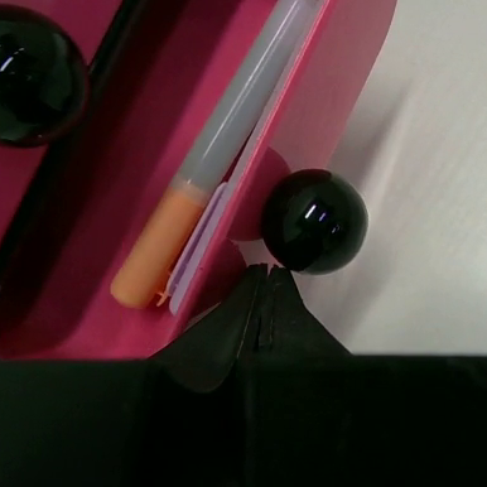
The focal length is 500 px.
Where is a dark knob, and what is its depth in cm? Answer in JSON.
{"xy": [10, 72], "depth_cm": 9.8}
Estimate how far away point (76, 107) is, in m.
0.11
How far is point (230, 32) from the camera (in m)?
0.17
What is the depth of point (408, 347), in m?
0.21
